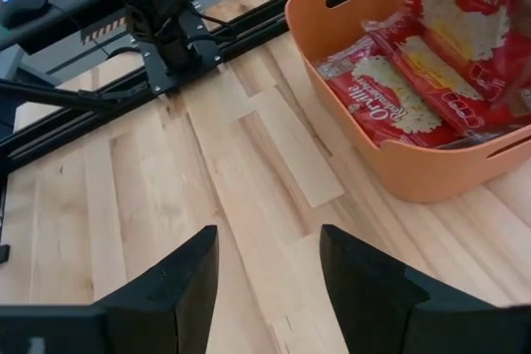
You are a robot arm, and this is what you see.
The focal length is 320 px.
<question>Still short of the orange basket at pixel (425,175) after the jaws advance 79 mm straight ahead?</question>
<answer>yes</answer>
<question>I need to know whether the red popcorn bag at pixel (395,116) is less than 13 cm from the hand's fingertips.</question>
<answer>no</answer>
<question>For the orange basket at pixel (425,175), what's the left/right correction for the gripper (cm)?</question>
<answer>14.1 cm to the right</answer>
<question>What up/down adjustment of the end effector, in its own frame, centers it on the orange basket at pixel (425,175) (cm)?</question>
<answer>3.3 cm down</answer>
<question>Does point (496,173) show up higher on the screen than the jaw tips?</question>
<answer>yes</answer>
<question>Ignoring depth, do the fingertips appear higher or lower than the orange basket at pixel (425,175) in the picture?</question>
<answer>lower</answer>
